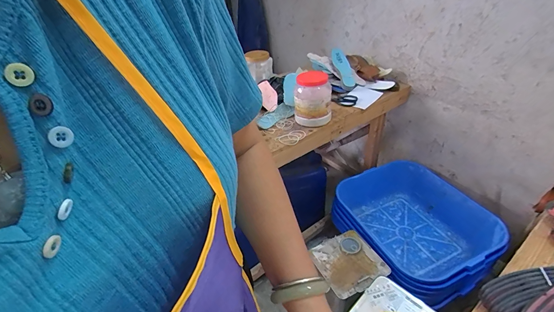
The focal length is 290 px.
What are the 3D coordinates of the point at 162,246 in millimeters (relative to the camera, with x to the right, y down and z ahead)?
(-71, 56, 178)

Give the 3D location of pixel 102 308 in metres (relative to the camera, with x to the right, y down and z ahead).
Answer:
(-0.092, 0.080, 0.152)

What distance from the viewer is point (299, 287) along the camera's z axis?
32.8 centimetres

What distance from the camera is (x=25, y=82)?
0.430 feet

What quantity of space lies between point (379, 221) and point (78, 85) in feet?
4.710

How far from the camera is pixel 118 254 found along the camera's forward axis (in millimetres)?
160

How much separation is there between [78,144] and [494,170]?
4.824ft

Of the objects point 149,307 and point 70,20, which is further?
point 149,307

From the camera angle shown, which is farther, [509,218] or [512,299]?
[509,218]

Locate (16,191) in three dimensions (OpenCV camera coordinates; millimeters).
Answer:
(-120, 16, 133)

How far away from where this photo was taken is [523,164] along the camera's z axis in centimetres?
111.6

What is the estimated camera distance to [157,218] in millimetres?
173

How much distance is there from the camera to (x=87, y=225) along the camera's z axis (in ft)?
0.497

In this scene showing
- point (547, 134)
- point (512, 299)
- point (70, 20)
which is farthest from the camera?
point (547, 134)

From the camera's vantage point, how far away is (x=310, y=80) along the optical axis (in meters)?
1.131

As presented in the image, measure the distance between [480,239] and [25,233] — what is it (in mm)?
1486

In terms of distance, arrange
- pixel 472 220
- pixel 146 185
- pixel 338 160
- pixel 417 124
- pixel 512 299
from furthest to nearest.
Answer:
pixel 338 160 > pixel 417 124 > pixel 472 220 > pixel 512 299 > pixel 146 185

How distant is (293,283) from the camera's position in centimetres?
33.0

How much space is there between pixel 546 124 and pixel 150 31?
1.307 metres

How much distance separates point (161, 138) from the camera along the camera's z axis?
0.169 meters

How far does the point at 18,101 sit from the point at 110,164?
1.88 inches

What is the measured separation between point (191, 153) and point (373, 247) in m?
1.121

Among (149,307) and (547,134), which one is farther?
(547,134)
